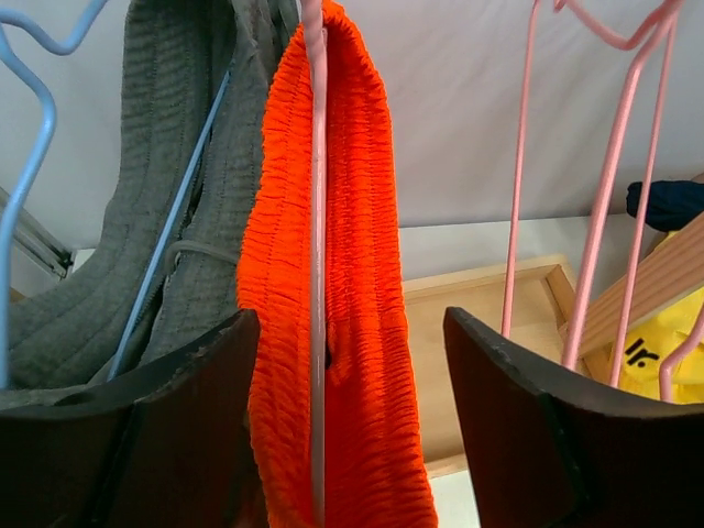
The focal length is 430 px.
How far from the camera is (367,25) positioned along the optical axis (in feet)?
1.274

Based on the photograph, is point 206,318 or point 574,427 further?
point 206,318

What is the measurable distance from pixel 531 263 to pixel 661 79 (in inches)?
10.43

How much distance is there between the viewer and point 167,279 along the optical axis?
9.27 inches

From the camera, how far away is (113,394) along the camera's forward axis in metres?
0.077

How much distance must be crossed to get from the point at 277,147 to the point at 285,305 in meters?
0.079

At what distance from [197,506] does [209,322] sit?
0.131 meters

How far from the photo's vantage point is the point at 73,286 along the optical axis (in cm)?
24.6

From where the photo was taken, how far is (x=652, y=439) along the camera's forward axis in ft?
0.152

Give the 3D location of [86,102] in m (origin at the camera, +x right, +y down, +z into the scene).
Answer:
(-0.269, -0.164, 0.431)

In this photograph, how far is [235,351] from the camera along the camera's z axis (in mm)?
119

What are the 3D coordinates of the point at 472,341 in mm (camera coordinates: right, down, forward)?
(31, 20, 113)

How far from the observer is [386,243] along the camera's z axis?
0.783ft

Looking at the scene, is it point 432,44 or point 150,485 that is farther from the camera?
point 432,44

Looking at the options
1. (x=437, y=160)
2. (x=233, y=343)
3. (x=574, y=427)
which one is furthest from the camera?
(x=437, y=160)

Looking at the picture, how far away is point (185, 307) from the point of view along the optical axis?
0.221m

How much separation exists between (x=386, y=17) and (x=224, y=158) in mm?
236

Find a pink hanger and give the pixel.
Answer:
(317, 220)
